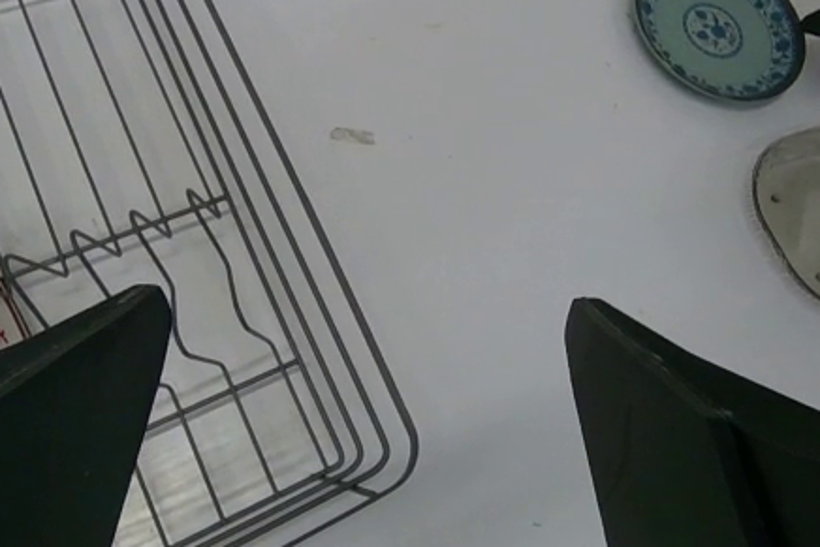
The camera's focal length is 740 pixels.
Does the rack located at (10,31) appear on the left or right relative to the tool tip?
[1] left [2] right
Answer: 1
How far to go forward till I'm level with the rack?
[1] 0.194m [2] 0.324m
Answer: 2
